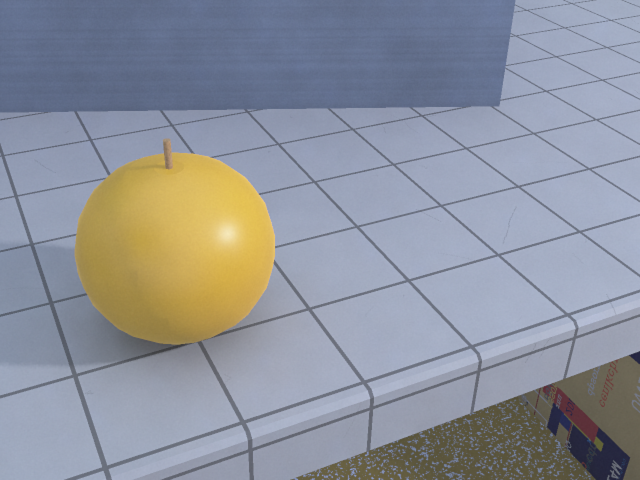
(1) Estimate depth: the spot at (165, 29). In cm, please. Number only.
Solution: 43.3
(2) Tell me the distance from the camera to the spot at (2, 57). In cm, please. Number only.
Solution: 43.5
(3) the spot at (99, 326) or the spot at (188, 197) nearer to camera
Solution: spot at (188, 197)
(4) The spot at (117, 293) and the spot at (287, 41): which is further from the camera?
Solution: spot at (287, 41)
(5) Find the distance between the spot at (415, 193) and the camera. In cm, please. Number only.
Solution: 38.5
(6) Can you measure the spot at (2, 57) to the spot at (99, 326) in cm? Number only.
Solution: 20.9
